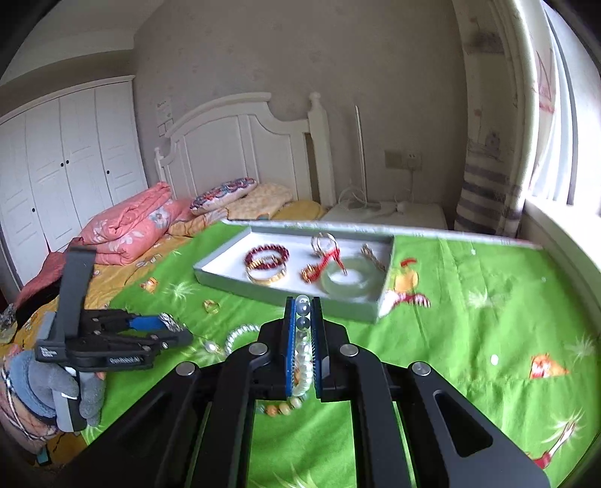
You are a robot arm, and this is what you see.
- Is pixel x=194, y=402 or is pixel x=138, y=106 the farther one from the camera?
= pixel x=138, y=106
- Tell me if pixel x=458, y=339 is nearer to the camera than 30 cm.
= Yes.
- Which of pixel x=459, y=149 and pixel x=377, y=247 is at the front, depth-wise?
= pixel x=377, y=247
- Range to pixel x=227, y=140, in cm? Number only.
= 125.3
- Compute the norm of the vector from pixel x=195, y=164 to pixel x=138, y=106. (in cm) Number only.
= 120.0
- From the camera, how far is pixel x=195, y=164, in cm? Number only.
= 146.5
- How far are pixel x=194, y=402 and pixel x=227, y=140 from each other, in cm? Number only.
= 145.7
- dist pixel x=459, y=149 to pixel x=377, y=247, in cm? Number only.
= 82.9
